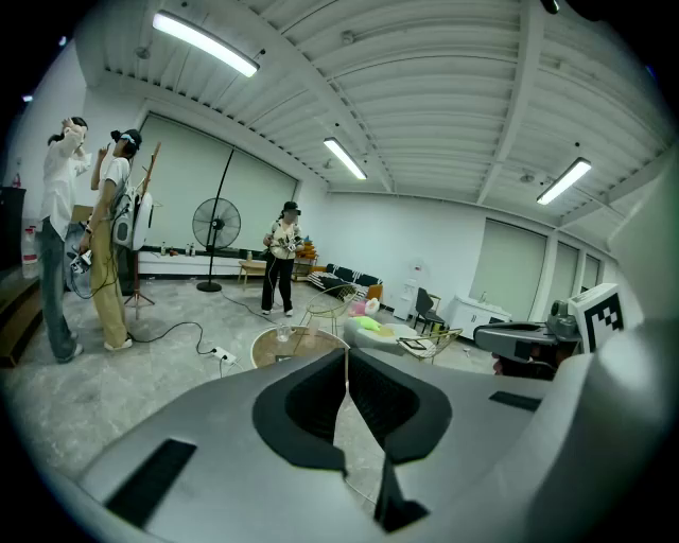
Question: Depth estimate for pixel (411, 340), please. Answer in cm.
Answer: ~118.2 centimeters.

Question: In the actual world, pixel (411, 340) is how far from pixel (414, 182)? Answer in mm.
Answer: ~3116 millimeters.

